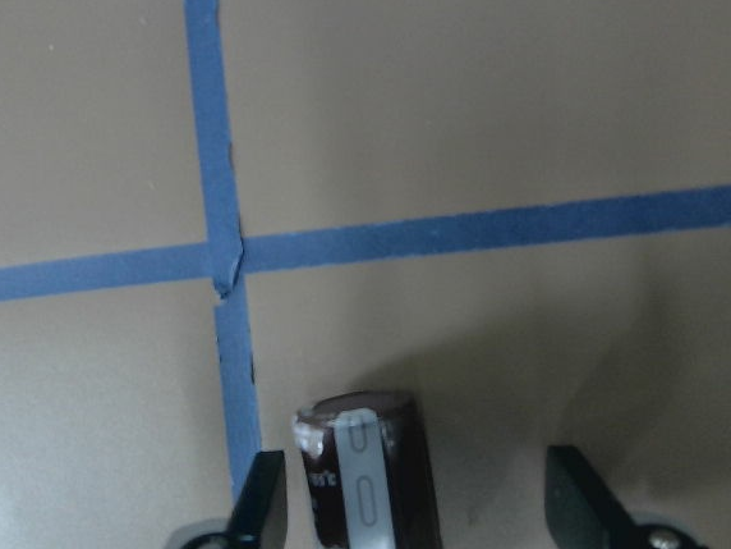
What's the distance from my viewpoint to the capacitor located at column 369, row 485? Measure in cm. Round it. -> 13
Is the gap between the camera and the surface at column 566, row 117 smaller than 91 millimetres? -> No.
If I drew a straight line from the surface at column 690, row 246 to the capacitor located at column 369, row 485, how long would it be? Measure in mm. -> 95
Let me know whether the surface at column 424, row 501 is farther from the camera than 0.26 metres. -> No.
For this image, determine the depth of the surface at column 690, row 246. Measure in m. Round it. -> 0.14
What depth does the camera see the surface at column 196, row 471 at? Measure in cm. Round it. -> 17
